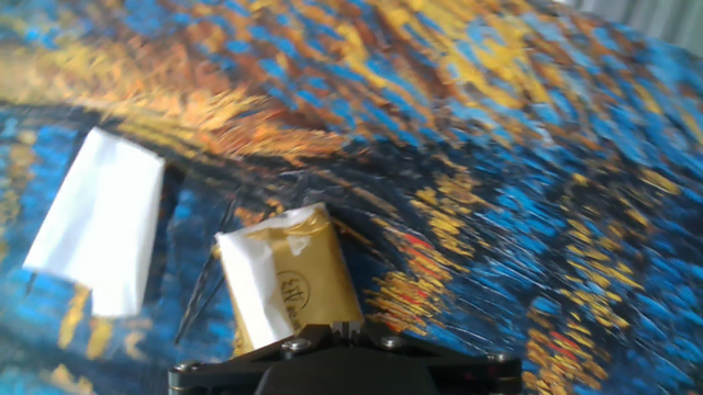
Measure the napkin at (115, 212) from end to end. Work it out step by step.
Real span ≈ 12.8 cm
Edges: (82, 284), (146, 149)
Span in pixels = √((146 - 82)² + (284 - 149)²) = 149 px
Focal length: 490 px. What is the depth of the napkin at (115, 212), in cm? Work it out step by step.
Depth = focal length · real span / span in pixels = 490 · 12.8 / 149 = 42.1 cm
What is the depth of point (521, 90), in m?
0.401
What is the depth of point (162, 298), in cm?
43.2
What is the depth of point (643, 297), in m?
0.404
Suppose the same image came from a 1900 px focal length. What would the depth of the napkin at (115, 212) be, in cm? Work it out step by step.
Depth = focal length · real span / span in pixels = 1900 · 12.8 / 149 = 163.2 cm
